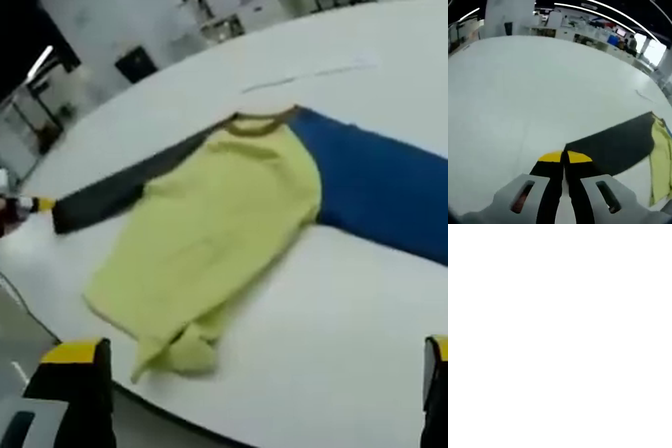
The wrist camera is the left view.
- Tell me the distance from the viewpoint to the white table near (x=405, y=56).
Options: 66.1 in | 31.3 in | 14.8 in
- 14.8 in
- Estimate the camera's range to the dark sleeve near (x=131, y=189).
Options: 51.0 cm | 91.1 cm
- 51.0 cm
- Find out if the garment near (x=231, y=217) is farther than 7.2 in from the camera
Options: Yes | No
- Yes
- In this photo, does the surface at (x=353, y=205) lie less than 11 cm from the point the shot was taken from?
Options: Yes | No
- No
